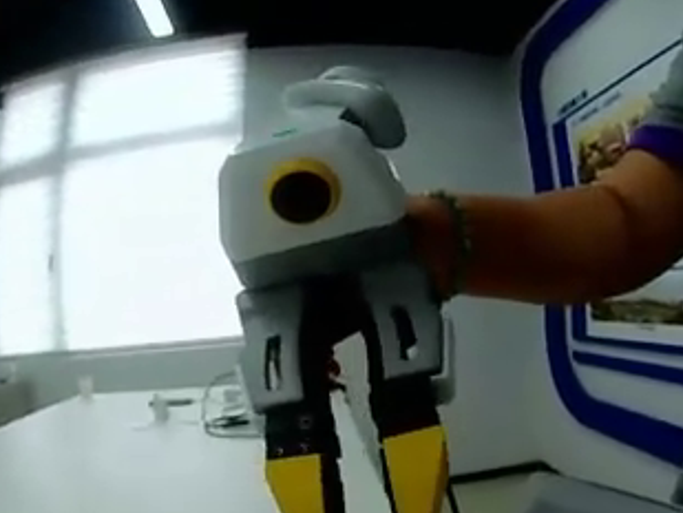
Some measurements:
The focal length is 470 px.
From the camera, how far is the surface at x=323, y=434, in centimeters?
15.8
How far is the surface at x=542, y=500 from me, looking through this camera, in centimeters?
28.7
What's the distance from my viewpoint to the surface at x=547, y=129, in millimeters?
2326
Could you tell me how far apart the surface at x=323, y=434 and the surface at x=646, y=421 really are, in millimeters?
1895
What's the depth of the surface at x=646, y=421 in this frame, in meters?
1.493
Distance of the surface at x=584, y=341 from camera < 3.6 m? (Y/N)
Y.
